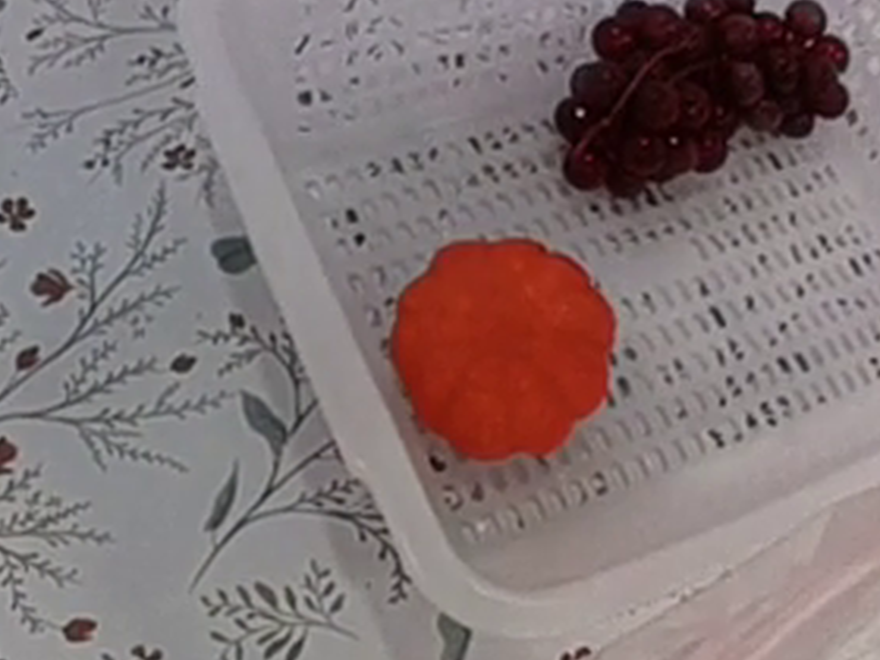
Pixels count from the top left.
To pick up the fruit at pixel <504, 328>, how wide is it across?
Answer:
3.0 in
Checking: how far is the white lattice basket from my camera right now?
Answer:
17.5 in
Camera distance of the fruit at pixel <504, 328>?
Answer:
13.9 in
